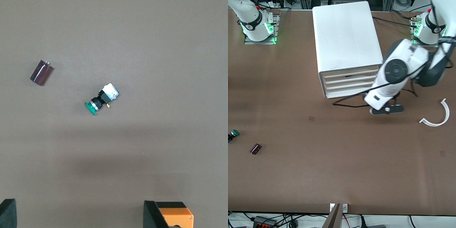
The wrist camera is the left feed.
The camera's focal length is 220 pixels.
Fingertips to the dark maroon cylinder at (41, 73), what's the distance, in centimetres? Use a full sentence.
From the fingertips, the distance to the dark maroon cylinder at (41, 73) comes to 38.9 centimetres.
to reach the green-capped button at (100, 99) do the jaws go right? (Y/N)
Y
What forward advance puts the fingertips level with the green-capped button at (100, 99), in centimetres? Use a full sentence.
Projected onto the approach axis, the distance from the fingertips to the green-capped button at (100, 99) comes to 34.5 centimetres.
